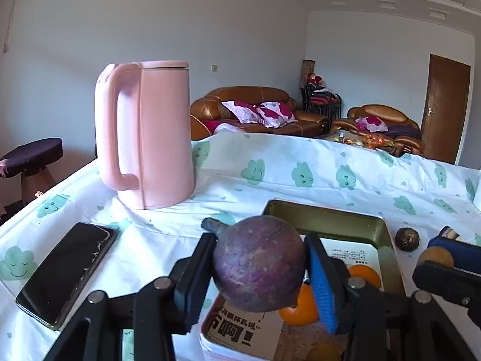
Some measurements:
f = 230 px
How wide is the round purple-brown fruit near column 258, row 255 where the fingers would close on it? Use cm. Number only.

4.0

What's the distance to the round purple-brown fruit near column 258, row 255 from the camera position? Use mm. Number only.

89

